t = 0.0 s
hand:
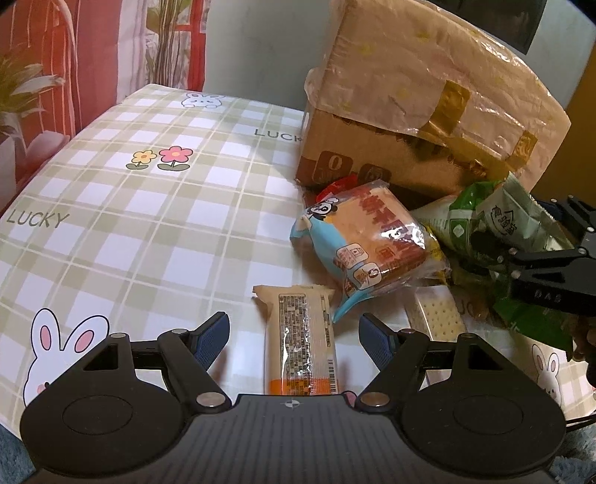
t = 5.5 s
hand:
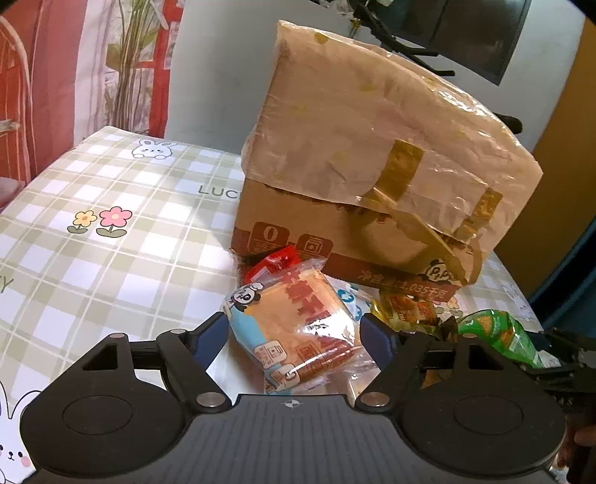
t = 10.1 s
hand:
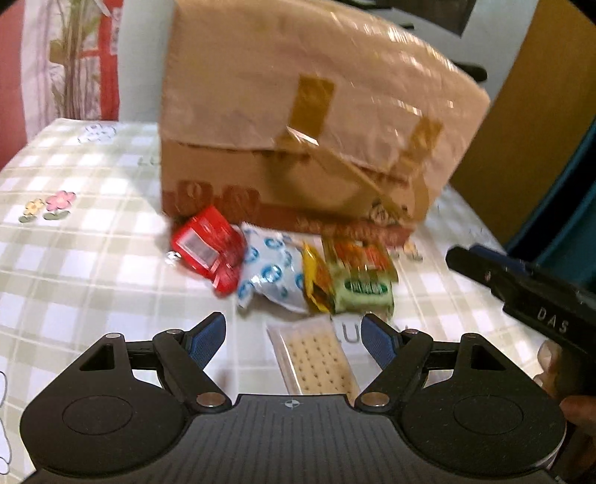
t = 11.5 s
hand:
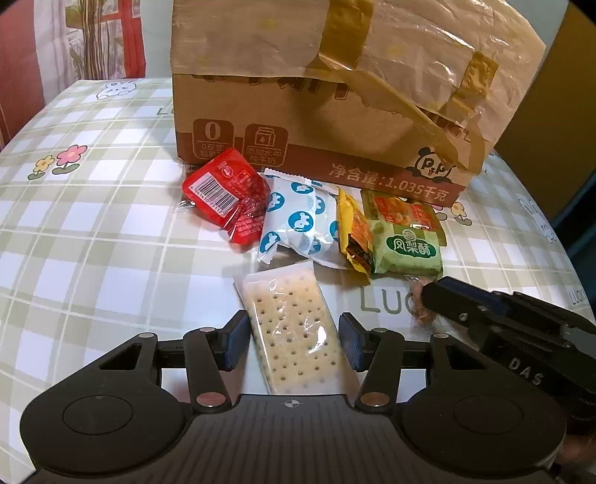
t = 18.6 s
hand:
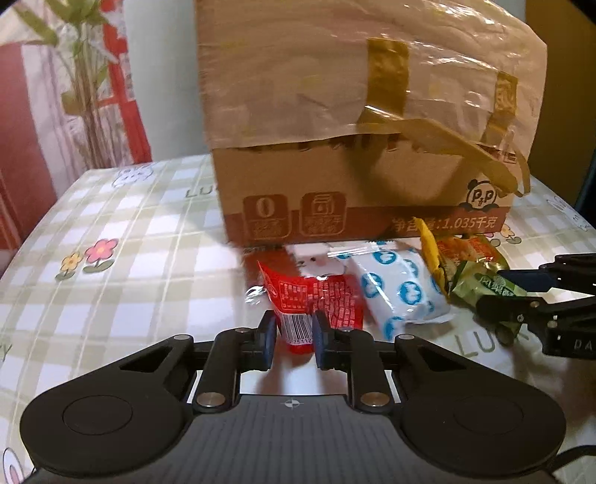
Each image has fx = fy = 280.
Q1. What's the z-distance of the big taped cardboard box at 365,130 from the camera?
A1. ~0.169 m

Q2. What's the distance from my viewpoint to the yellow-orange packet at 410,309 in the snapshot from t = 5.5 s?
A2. ~0.300 m

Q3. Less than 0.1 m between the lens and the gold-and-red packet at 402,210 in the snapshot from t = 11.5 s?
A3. No

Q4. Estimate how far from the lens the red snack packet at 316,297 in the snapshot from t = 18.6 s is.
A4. ~0.158 m

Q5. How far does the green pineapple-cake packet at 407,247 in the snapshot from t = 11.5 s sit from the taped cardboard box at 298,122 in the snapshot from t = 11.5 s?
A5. ~0.130 m

